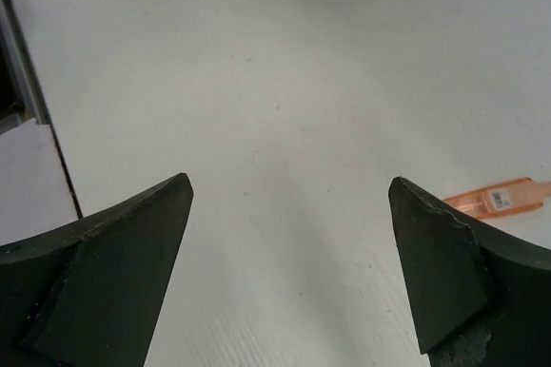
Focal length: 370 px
Question: tcp to the orange highlighter at pixel (523, 195) along the approach axis, how far
I need it in cm. Leave out the unit.
Answer: 7.7

Question: Need the left-right offset of the orange highlighter at pixel (523, 195) wrt the fingertips. I need it in cm.
Answer: 18.3 to the right

